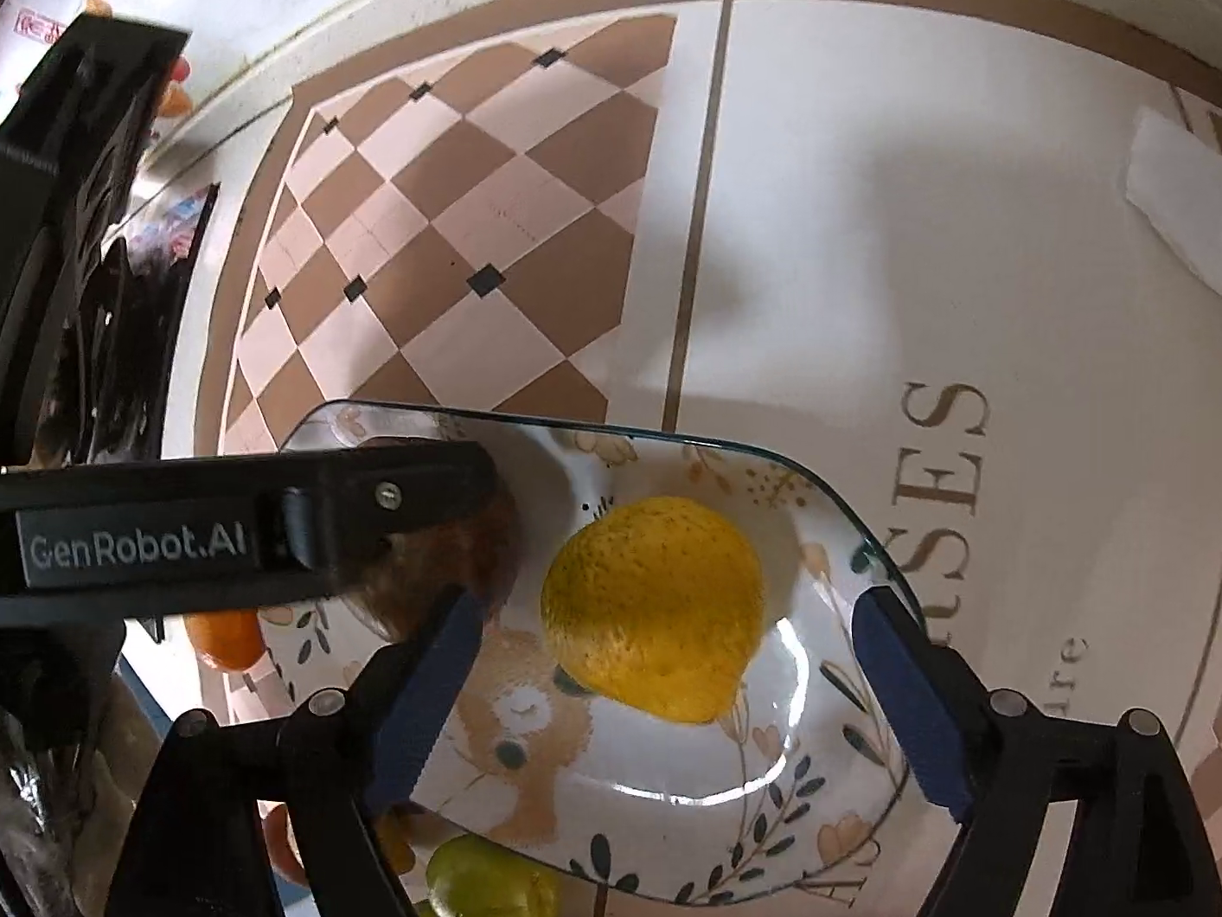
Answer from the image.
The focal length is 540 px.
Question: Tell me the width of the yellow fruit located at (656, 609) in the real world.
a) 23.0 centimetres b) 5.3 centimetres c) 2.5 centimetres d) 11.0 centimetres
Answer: b

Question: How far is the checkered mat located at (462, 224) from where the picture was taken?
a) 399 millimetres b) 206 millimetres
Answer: b

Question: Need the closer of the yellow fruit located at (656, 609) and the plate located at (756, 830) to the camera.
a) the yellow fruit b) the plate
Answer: a

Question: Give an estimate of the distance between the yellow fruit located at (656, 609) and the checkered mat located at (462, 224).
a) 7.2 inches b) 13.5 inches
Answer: a

